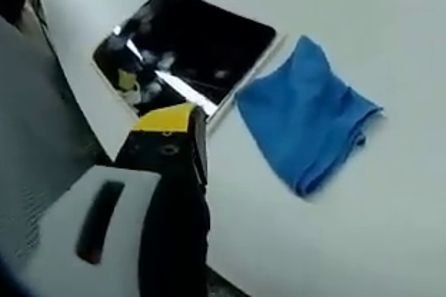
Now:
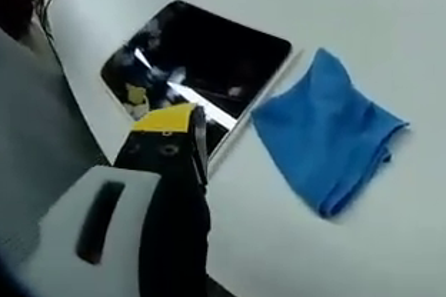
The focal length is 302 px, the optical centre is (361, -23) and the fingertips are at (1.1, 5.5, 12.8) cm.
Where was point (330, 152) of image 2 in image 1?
[308, 133]
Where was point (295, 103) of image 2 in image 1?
[277, 86]
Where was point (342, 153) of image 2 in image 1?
[319, 135]
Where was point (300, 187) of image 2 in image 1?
[279, 166]
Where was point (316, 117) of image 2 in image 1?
[296, 100]
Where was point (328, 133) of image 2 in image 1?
[307, 115]
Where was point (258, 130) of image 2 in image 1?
[240, 111]
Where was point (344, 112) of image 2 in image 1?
[323, 96]
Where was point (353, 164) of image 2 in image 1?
[329, 146]
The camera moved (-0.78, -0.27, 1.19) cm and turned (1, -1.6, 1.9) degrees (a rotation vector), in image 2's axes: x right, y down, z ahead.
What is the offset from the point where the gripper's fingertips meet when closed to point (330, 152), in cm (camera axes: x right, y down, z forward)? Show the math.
In image 1: (308, 133)
Lens distortion: too large to triangulate
Depth ≈ 17.4 cm
Right of the camera ≈ -2.0 cm
Down from the camera ≈ 11.5 cm
Offset = (right, down, depth) - fingertips = (-2.0, 11.5, 17.4) - (1.1, 5.5, 12.8) = (-3.1, 6.0, 4.6) cm
Between the fingers? no
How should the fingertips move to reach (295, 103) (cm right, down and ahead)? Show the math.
In image 1: (277, 86)
Lens distortion: too large to triangulate
Depth ≈ 21.1 cm
Right of the camera ≈ -5.0 cm
Down from the camera ≈ 9.6 cm
Offset = (right, down, depth) - fingertips = (-5.0, 9.6, 21.1) - (1.1, 5.5, 12.8) = (-6.1, 4.1, 8.3) cm
Between the fingers? no
